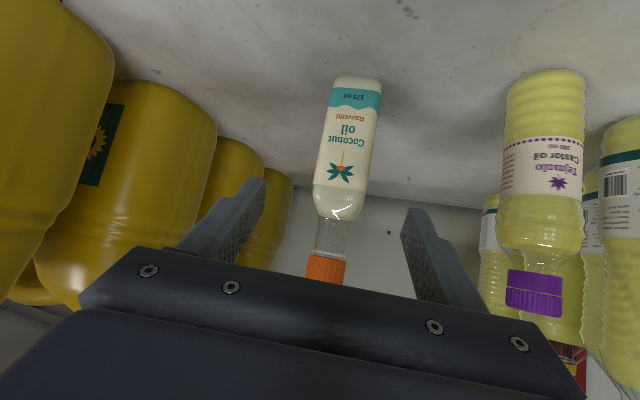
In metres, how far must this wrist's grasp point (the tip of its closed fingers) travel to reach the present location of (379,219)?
0.503

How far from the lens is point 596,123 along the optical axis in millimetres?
237

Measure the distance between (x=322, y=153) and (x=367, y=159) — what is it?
35 millimetres

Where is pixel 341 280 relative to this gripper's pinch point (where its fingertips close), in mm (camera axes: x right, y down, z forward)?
(8, 57, 51)

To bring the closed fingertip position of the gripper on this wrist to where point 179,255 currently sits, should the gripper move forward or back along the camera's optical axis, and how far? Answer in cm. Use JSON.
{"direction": "back", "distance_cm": 8.7}

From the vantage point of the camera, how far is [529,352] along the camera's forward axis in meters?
0.066

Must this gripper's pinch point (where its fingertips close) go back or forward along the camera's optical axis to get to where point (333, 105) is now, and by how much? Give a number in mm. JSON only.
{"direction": "forward", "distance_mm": 65}

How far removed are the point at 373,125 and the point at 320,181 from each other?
61 millimetres

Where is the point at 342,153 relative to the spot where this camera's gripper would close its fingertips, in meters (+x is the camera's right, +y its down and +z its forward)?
(0.009, -0.041, 0.055)

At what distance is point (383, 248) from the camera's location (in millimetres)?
632

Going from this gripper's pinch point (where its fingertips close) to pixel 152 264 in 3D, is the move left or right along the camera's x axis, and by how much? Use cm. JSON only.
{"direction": "left", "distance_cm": 5.1}

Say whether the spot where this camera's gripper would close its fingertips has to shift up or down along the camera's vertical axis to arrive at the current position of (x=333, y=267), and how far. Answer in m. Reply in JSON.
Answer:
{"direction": "down", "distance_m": 0.046}

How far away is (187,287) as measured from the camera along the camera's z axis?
67 millimetres

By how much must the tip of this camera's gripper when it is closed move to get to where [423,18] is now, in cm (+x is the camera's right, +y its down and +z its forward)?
(5.4, -11.3, 0.6)

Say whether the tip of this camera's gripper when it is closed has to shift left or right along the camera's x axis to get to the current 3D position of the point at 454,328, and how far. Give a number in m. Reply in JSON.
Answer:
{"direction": "right", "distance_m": 0.024}

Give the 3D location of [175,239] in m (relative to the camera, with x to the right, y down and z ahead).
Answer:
(-0.171, 0.047, 0.335)

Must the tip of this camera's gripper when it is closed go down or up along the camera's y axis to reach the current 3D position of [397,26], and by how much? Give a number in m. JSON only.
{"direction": "up", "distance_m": 0.114}

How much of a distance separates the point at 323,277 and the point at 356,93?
147 mm

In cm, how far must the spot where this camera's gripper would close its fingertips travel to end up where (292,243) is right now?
53.8

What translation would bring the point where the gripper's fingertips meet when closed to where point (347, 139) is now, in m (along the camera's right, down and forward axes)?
(0.013, -0.052, 0.057)
